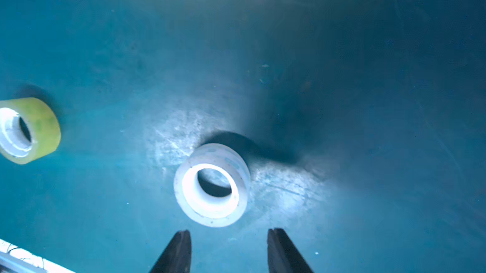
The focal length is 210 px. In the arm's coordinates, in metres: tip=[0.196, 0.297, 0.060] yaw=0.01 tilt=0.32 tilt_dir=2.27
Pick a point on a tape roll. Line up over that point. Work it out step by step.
Tape roll: at (20, 148)
Spot straight below the gripper: (235, 211)
Error right in the image ≈ -0.163 m
Error up in the image ≈ 0.024 m
Image right, in the arm's axes = (cos(yaw), sin(yaw)) = (cos(0.01), sin(0.01)) = (1.000, 0.010)
Image up, in the arm's axes = (-sin(yaw), cos(yaw)) = (-0.010, 1.000)
Move = error right × image right + error up × image up = -0.163 × (1.000, 0.010) + 0.024 × (-0.010, 1.000) = (-0.163, 0.022) m
New position = tip + move = (0.196, 0.297) + (-0.163, 0.022) = (0.033, 0.319) m
Distance to move = √((-0.163)² + 0.022²) = 0.164 m
Lined up before moving (within 0.02 m)? 0.164 ≥ 0.02, so no
